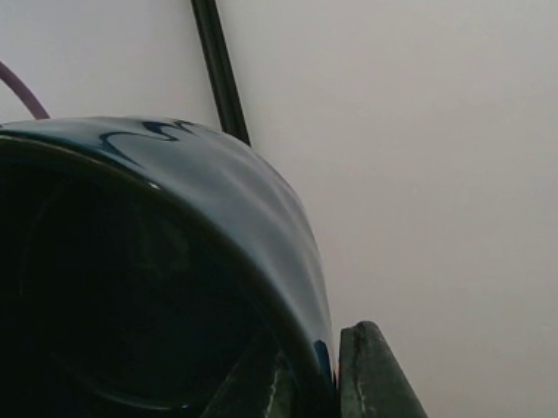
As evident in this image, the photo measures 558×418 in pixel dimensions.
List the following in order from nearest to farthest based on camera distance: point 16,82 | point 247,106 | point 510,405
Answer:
point 510,405 → point 16,82 → point 247,106

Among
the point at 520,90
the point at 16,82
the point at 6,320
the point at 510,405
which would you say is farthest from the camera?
the point at 16,82

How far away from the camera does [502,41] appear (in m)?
0.471

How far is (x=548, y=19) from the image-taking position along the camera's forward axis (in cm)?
43.1

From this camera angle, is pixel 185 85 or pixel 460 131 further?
pixel 185 85

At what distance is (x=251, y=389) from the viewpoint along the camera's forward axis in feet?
0.228

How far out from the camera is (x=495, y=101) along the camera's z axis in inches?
19.40

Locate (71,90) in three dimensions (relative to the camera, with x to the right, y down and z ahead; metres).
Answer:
(-0.284, -0.164, 0.791)

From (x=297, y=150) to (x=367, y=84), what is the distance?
17.9cm

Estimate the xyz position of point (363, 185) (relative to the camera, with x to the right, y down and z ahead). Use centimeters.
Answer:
(10.1, -2.9, 67.9)

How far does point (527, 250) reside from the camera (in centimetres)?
50.5

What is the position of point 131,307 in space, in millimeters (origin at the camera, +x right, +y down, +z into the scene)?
(-37, 25, 152)

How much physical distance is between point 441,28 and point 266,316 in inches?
19.97

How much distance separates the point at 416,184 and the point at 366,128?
3.67 inches

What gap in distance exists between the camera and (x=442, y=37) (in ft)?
1.716

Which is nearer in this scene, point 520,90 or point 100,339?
point 100,339

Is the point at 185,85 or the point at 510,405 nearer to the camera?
the point at 510,405

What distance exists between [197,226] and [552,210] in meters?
0.467

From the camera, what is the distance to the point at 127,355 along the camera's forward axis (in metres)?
0.149

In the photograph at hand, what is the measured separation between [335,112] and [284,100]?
0.374 feet

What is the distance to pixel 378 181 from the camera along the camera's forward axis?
0.656m

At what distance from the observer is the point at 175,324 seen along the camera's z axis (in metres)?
0.150

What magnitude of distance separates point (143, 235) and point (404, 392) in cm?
9.6
